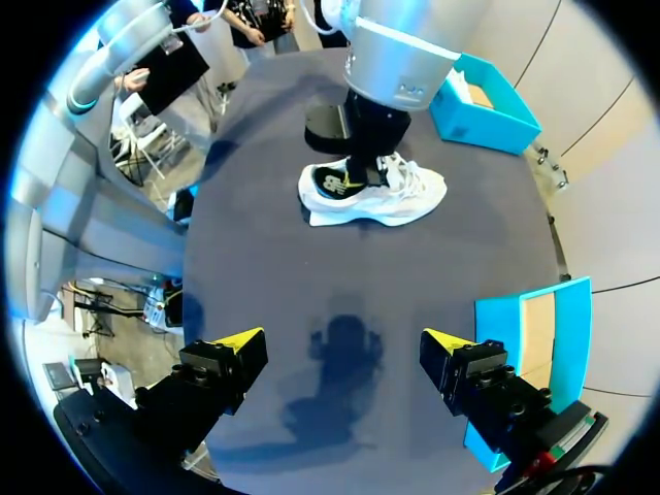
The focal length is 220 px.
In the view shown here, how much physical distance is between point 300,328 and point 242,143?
484 millimetres

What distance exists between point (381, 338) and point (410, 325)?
62 mm

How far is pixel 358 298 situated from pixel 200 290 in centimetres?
34.3

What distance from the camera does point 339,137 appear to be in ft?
0.703

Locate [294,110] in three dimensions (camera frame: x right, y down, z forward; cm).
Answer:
(-14.1, -40.2, 50.5)

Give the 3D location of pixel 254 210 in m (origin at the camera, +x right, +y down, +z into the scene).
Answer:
(-0.195, -0.093, 0.436)

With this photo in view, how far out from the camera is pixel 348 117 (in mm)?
215

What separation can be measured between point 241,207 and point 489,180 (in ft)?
1.997

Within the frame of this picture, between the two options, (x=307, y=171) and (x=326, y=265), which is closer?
(x=307, y=171)

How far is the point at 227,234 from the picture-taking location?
0.426m

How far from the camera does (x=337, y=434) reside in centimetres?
33.0

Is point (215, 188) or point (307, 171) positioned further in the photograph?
point (215, 188)

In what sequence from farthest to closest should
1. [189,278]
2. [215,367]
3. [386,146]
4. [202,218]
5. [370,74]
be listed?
[202,218] > [189,278] > [386,146] > [370,74] > [215,367]

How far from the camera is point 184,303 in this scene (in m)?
0.393

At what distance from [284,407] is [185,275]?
0.366 metres

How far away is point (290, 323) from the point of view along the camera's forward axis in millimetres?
385

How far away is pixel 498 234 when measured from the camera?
0.416m

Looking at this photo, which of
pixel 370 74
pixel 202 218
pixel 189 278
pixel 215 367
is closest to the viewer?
pixel 215 367

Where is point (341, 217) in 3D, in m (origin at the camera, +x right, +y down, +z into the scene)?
(-0.005, -0.069, 0.405)

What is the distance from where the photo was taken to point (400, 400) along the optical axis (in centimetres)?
34.6

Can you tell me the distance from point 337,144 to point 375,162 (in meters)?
0.058

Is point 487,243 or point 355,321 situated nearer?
point 355,321

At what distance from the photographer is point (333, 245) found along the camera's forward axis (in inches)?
16.38
